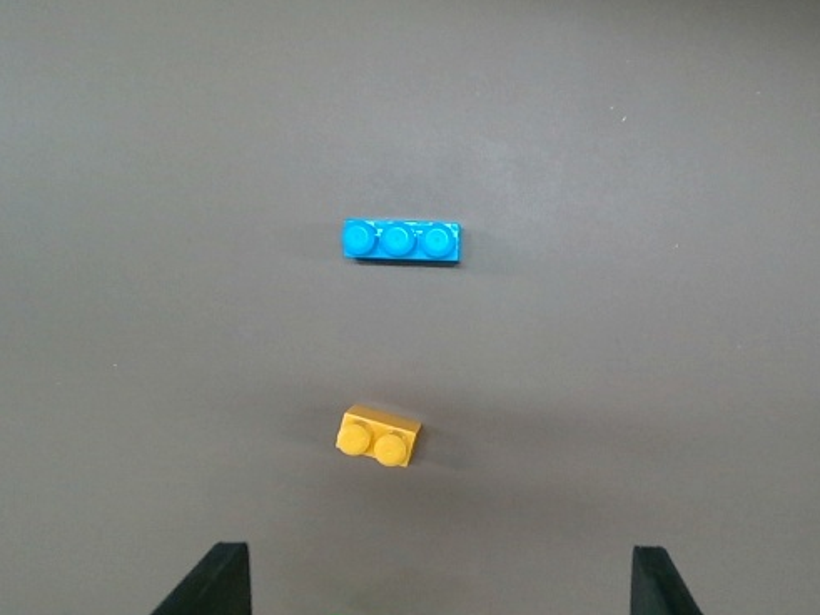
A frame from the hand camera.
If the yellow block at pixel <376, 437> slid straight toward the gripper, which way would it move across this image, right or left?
Right.

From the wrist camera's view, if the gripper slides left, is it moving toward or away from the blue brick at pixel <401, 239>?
Toward.

